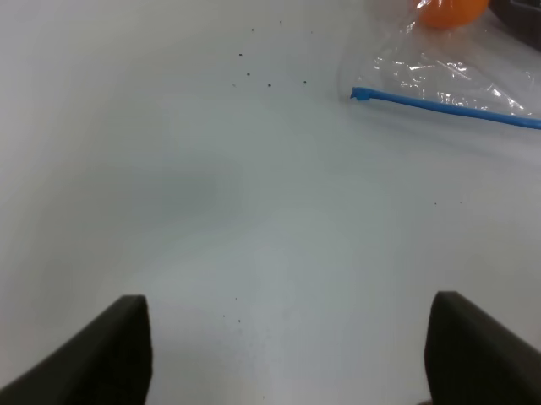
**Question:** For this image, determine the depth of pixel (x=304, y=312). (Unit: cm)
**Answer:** Pixel (x=304, y=312) sits about 37.3 cm away.

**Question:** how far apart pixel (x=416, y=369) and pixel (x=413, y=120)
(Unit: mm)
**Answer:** Roughly 225 mm in a straight line.

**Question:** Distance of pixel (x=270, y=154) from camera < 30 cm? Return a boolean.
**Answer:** False

